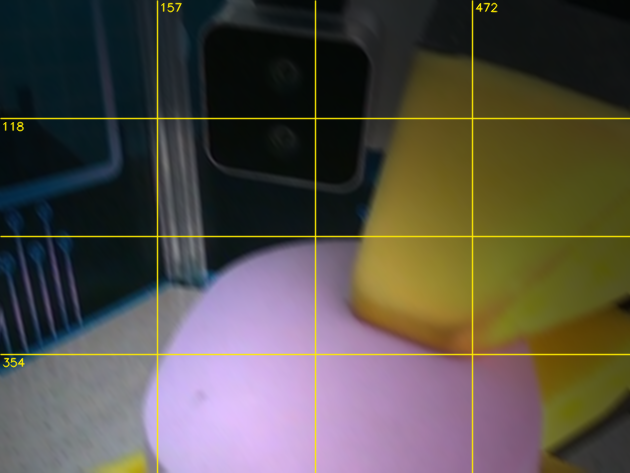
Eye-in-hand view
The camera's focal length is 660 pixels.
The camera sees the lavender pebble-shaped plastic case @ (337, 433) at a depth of 6cm.
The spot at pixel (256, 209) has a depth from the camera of 82cm.
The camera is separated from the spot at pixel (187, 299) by 78cm.
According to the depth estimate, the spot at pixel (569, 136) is 7cm from the camera.
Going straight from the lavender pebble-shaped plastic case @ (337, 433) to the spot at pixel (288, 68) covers 11cm.
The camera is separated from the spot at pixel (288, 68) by 16cm.
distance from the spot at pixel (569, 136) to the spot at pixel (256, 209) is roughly 76cm
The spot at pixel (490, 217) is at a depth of 7cm.
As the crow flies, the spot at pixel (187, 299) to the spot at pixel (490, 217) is 73cm.
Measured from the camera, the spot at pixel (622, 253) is 8cm away.
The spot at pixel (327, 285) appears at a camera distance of 8cm.
